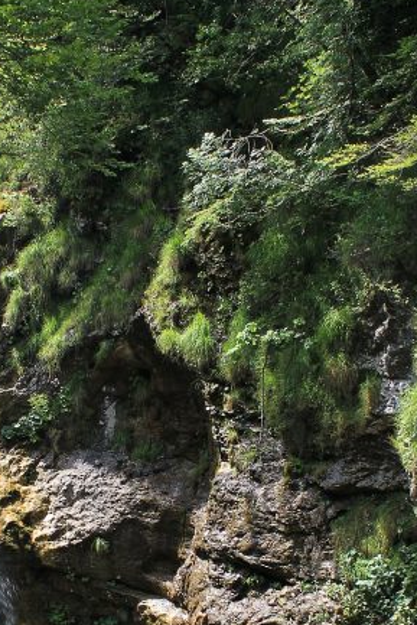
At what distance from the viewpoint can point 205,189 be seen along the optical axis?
11.5 meters

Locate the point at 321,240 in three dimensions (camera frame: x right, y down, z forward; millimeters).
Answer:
(1301, -799, 10870)

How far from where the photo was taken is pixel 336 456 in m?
10.1

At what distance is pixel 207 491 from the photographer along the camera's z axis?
11491 mm

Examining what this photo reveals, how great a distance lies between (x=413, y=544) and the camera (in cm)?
928

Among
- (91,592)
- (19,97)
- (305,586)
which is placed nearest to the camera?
(19,97)

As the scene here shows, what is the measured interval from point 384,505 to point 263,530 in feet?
5.05

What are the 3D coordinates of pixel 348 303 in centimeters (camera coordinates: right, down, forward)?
(156, -5, 1031)

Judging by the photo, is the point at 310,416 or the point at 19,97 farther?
the point at 310,416

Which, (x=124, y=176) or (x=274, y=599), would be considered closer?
(x=274, y=599)

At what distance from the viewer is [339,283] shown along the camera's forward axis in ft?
34.2

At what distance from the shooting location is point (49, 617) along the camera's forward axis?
12112 mm

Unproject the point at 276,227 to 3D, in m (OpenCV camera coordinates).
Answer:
(0.79, -0.98, 11.13)

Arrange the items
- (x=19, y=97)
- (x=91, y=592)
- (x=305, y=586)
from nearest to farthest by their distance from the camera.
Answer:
(x=19, y=97) → (x=305, y=586) → (x=91, y=592)

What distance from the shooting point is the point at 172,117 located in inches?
530

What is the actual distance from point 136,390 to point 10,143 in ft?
12.4

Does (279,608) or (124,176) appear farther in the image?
(124,176)

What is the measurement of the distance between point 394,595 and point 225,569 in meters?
2.29

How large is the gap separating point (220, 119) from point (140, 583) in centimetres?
663

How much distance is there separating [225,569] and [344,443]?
219 cm

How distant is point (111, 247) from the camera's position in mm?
13669

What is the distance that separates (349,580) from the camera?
9.46 m

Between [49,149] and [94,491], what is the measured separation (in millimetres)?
4813
